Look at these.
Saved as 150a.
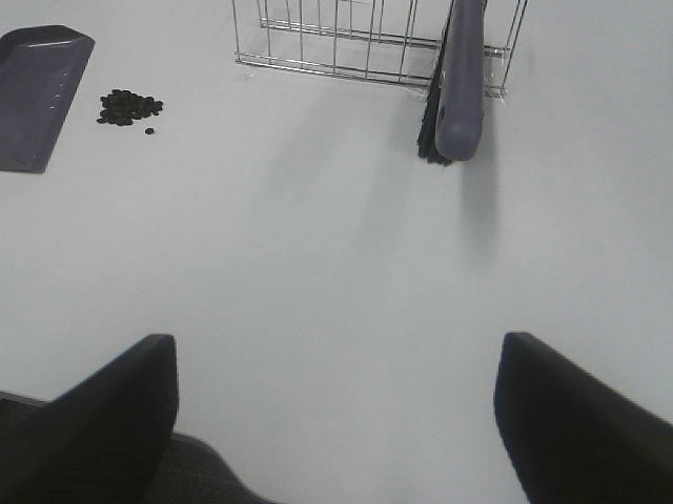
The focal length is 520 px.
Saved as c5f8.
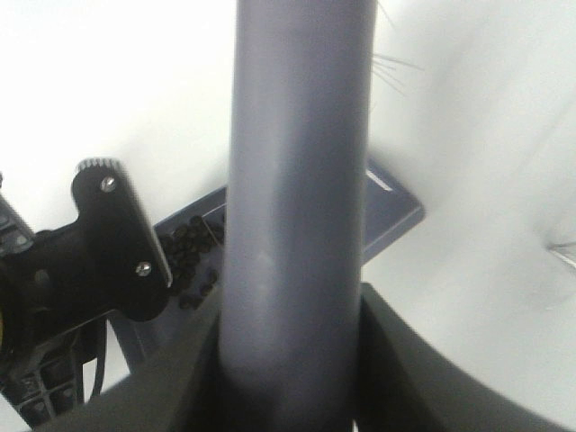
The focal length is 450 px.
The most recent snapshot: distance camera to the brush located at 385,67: 11.5 inches.
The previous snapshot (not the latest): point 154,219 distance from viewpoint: 17.3 inches.
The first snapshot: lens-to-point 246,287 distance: 15.7 inches.
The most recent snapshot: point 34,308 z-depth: 7.6 inches.
